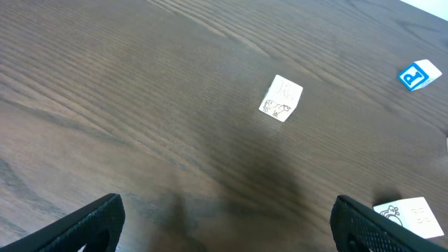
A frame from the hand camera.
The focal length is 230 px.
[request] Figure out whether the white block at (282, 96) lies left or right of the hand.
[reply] right
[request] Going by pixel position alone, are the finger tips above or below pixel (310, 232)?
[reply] above
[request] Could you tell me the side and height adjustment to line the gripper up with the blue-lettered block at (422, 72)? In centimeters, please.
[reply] 26.2cm right, 0.5cm up
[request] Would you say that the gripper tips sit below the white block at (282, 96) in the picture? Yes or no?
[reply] yes
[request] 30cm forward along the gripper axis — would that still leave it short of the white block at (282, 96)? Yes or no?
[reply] no
